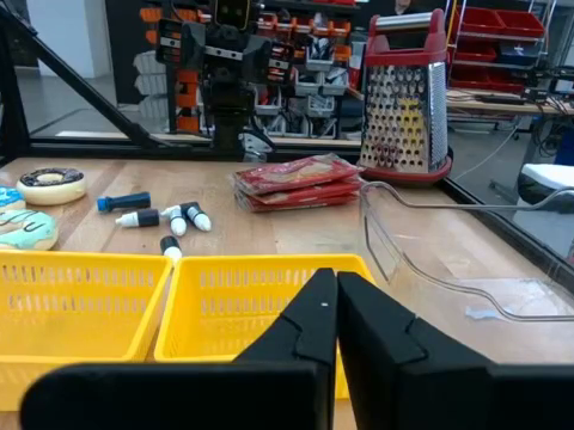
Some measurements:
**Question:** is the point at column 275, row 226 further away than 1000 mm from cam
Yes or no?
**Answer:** No

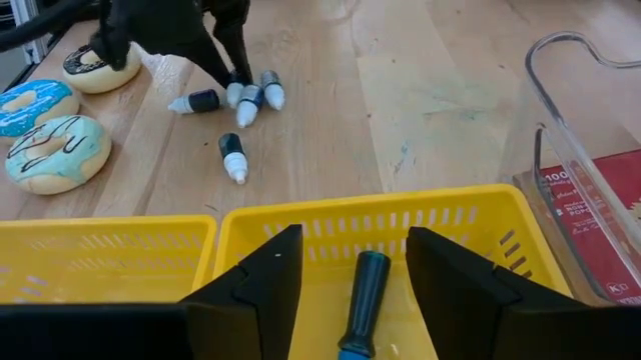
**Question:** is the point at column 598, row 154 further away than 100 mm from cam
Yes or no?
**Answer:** Yes

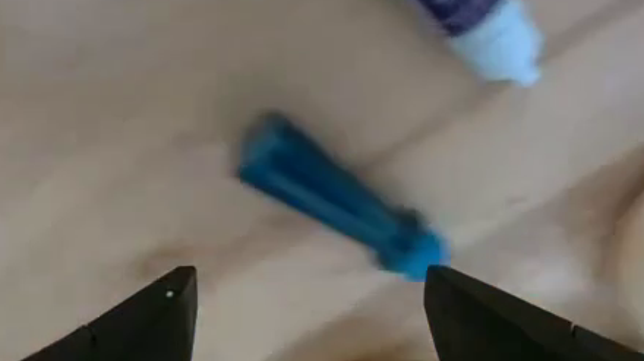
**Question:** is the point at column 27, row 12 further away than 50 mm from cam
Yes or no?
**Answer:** Yes

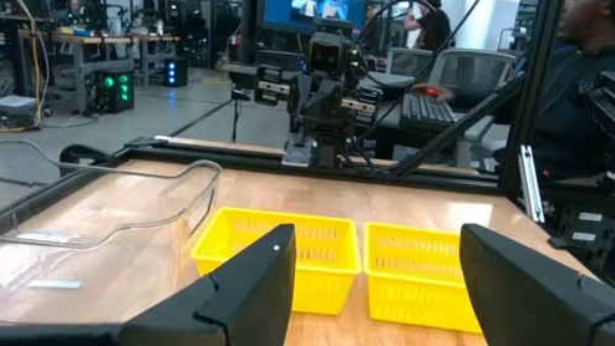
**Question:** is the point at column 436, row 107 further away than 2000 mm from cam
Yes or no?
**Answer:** No

